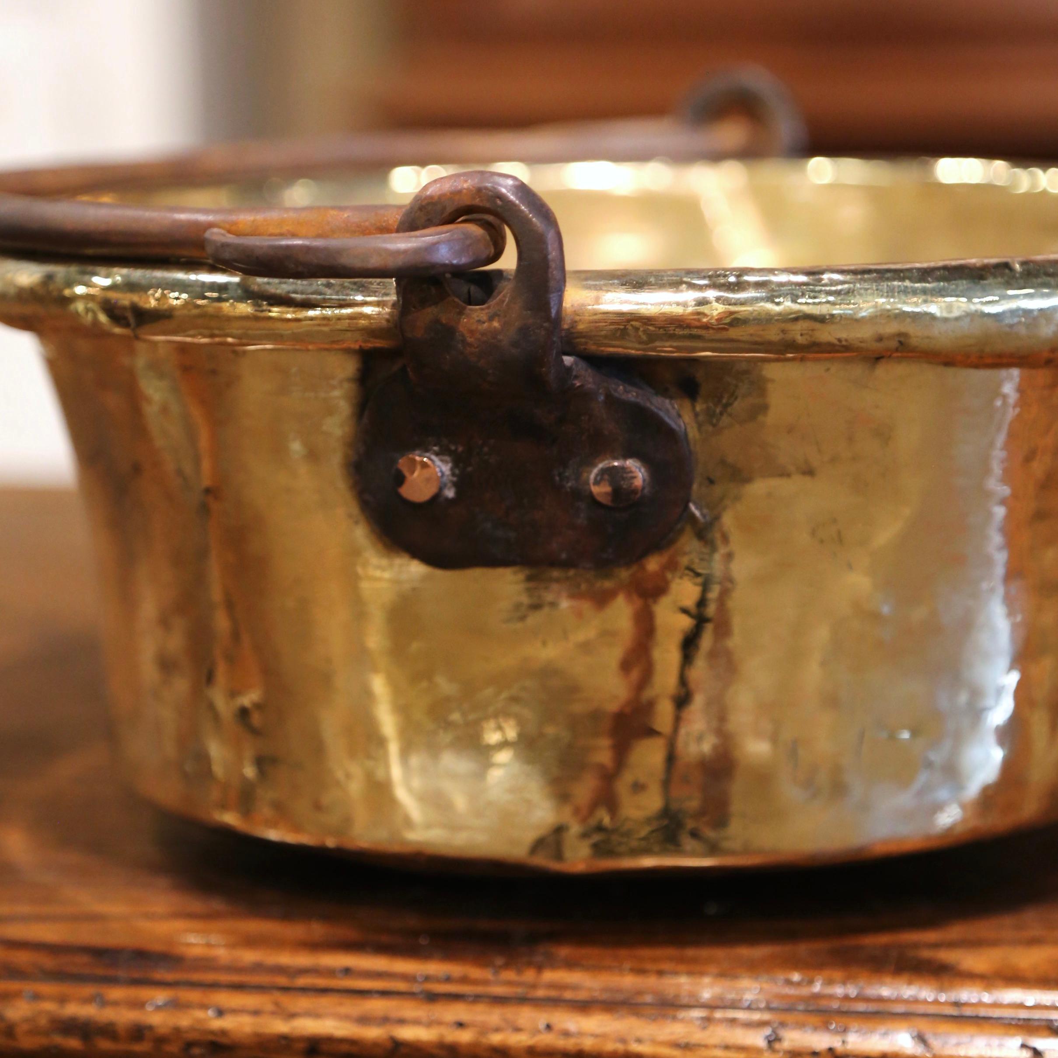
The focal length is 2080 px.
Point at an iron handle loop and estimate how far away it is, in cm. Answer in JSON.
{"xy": [751, 102], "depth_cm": 56.2}
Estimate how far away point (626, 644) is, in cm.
30.9
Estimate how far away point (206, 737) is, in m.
0.34
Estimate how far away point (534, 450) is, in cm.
29.7
